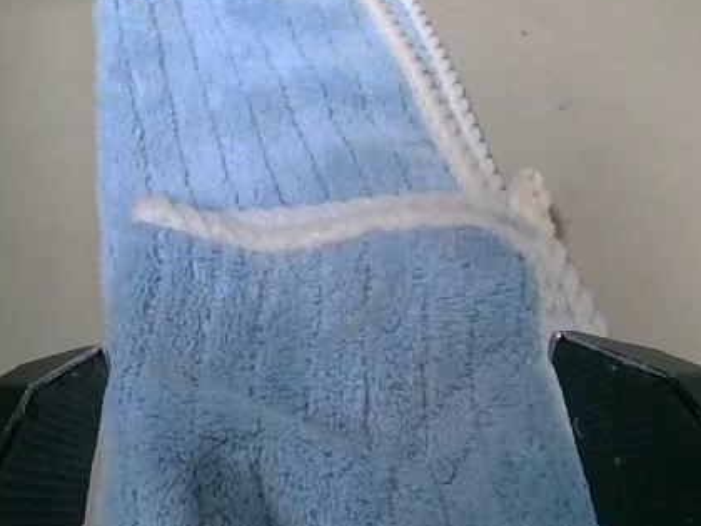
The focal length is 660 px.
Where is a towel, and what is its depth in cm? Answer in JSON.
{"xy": [314, 359], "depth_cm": 14.1}
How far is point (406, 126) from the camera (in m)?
0.20
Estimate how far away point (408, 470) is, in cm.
11.7
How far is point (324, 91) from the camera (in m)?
0.21
